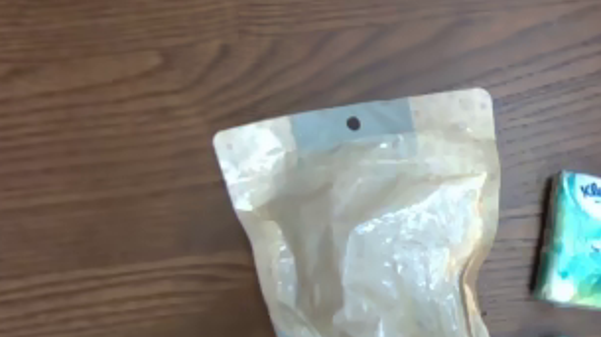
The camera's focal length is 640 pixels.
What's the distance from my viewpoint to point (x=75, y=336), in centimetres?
39.0 centimetres
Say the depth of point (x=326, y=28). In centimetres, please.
39.6 centimetres
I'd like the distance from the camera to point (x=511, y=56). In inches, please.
15.0 inches
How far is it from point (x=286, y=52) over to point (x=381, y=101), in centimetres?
7.7 centimetres
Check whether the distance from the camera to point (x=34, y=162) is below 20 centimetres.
no
